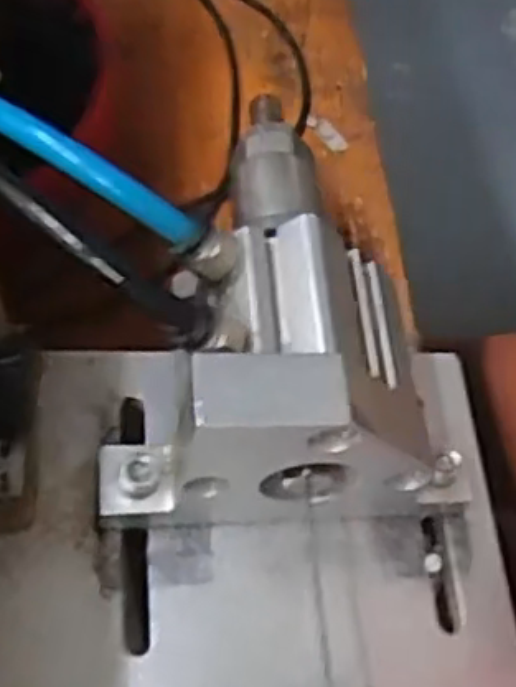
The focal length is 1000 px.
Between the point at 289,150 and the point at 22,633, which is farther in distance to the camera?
the point at 289,150

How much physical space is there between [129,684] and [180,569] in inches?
1.31

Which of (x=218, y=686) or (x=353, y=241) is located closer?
(x=218, y=686)

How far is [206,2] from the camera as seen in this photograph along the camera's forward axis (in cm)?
45.1

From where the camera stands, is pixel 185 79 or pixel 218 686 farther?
pixel 185 79

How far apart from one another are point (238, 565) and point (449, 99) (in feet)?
3.823

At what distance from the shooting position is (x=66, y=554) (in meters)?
0.283

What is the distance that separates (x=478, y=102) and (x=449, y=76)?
2.53 inches

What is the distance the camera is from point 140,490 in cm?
27.9

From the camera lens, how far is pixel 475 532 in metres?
0.306

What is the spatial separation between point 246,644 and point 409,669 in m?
0.046

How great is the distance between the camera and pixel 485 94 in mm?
1354

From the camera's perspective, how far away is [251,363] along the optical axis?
245 millimetres

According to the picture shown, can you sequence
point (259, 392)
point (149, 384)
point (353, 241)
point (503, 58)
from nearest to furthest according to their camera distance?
point (259, 392)
point (149, 384)
point (353, 241)
point (503, 58)

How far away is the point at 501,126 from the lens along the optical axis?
131.3 centimetres

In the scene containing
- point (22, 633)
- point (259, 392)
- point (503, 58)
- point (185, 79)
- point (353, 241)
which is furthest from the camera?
point (503, 58)

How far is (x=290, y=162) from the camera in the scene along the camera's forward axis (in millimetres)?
309

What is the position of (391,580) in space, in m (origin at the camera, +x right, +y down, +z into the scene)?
(0.039, 0.069, 0.295)

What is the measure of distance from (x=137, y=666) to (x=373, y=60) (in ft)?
4.142

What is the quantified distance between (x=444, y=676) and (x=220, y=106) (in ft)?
0.812

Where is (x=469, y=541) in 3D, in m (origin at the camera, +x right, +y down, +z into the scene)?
(0.065, 0.060, 0.305)

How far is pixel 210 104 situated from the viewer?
0.421 meters

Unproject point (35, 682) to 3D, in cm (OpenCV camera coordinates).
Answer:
(-5.6, 8.7, 26.6)
